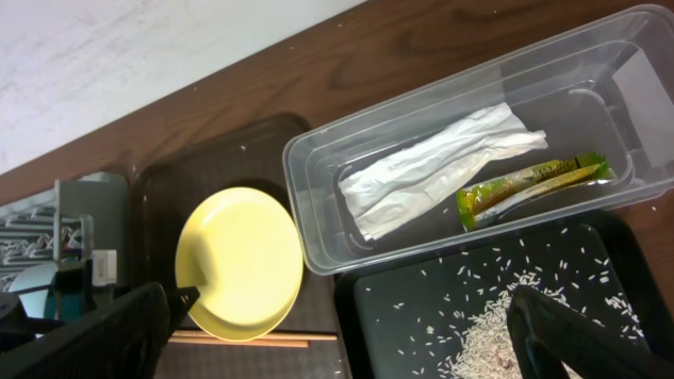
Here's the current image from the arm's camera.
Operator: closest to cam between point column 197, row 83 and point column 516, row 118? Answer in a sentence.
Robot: The nearer one is point column 516, row 118.
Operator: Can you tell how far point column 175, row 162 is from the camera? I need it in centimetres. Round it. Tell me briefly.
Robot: Maybe 51 cm.
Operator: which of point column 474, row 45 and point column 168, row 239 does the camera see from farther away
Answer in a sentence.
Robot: Point column 168, row 239 is further away.
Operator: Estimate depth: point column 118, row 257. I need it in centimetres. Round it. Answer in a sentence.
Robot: The depth is 49 cm.
